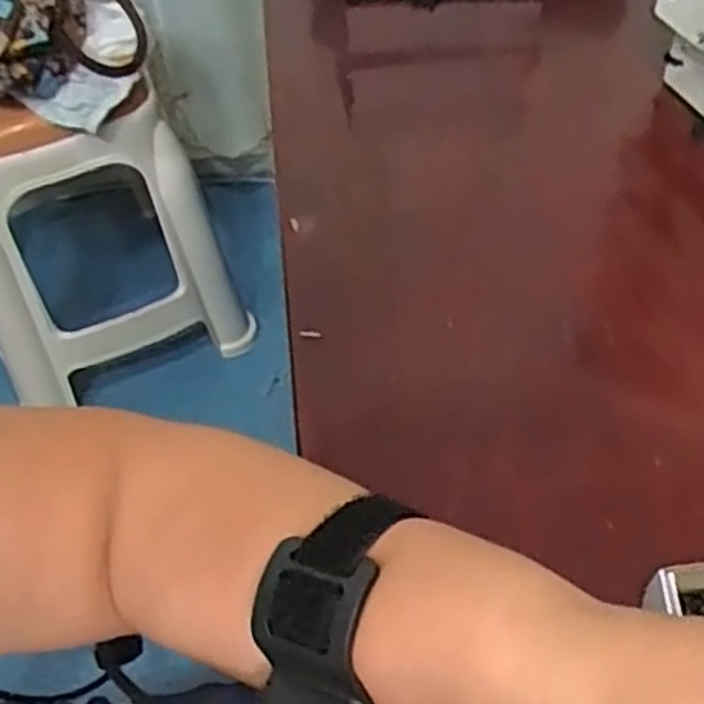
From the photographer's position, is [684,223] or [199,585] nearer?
[199,585]

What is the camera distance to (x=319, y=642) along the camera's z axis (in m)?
0.24

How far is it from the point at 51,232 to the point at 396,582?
1.46 meters

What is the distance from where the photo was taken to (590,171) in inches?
27.98

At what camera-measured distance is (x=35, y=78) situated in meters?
0.94

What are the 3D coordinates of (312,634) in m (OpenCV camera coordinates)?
(-0.011, 0.080, 0.237)

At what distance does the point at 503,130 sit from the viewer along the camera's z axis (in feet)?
2.17

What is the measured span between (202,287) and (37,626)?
0.96 m

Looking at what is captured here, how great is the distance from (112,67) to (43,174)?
0.15 metres

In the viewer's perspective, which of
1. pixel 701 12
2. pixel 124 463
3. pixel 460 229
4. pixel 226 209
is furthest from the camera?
pixel 226 209

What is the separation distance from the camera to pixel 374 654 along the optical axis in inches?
8.96

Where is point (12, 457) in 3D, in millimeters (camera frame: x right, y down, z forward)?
(-115, 36, 289)

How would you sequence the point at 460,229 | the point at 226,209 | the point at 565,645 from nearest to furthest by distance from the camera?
the point at 565,645 < the point at 460,229 < the point at 226,209

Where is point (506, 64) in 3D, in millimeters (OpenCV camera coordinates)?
(106, -196, 597)

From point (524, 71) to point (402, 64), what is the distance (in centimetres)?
8.7

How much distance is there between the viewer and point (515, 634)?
206 millimetres

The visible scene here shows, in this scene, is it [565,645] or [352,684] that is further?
[352,684]

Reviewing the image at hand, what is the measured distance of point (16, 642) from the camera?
29.2 cm

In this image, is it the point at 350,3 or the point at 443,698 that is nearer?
the point at 443,698

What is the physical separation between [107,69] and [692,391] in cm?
72.1

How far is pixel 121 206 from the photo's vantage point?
1.47 metres

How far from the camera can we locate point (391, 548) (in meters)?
0.24

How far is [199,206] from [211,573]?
0.97 metres
